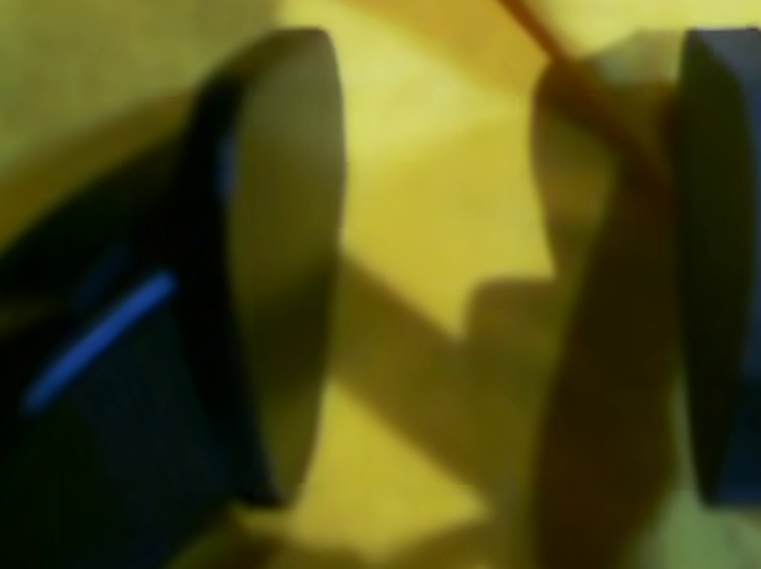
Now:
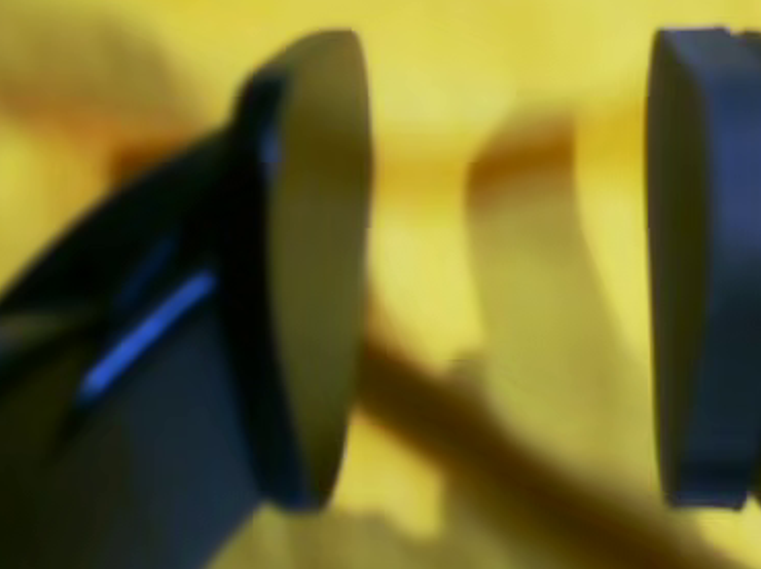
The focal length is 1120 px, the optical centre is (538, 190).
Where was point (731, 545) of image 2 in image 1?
out of view
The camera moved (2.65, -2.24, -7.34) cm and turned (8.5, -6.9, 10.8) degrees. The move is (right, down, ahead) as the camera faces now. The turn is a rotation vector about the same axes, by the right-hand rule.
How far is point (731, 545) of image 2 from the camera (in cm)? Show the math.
Same point in image 1: out of view, so can't triangulate
Estimated depth ≈ 17.4 cm
